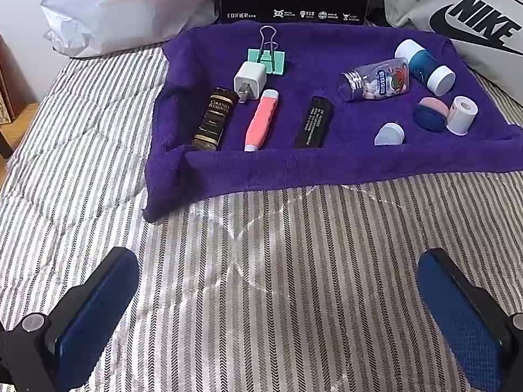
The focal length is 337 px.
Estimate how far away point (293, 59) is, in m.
0.391
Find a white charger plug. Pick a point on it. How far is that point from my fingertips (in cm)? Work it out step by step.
Where the fingertips would meet: at (278, 241), depth ≈ 13.1 cm
White charger plug: at (249, 79), depth ≈ 32.3 cm
Ahead = object depth - fingertip depth = 32.3 - 13.1 = 19.2 cm
Right of the fingertips ≈ -2.8 cm
Down from the fingertips ≈ -10.7 cm
Distance = √(ahead² + right² + down²) = √(19.2² + (-2.8)² + (-10.7)²) = 22.2 cm
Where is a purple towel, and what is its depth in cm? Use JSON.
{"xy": [339, 166], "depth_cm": 26.2}
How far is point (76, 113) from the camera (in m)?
0.328
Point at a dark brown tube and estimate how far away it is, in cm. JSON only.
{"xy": [214, 118], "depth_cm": 30.5}
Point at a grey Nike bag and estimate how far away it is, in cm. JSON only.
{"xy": [503, 15], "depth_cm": 32.9}
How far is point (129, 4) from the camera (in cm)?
33.7
